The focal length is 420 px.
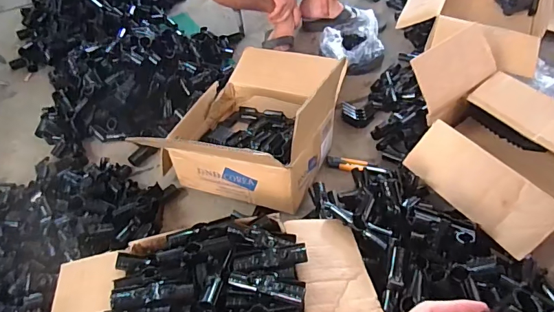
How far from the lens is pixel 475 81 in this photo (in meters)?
1.051

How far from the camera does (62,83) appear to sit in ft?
4.496

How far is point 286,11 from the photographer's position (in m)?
1.375

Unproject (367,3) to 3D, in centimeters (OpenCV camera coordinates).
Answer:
(34.7, -58.3, 160.9)

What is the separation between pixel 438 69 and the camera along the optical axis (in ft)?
3.230

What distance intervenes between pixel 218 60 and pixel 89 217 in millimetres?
676

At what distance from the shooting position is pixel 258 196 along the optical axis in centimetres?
95.2

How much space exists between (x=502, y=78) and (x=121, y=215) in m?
0.987

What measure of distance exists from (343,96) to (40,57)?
3.491 feet

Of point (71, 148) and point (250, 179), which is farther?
point (71, 148)

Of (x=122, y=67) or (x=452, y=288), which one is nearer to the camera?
(x=452, y=288)

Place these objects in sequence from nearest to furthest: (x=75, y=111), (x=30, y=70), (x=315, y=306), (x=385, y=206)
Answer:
(x=315, y=306), (x=385, y=206), (x=75, y=111), (x=30, y=70)

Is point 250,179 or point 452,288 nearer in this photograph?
point 452,288

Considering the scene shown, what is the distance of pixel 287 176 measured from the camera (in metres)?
0.883

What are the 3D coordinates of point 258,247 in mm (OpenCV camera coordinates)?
(-34, 171, 784)

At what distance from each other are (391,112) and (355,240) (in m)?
0.485

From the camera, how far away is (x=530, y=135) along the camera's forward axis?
97.2 centimetres

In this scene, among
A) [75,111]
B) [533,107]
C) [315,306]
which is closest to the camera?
[315,306]

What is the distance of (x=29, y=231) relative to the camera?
0.922 meters

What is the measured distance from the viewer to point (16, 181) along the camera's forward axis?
113.2 cm

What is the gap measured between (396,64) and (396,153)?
391 mm

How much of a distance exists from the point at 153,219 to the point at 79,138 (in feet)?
1.365

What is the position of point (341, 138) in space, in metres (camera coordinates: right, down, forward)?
(0.182, -0.048, 1.181)
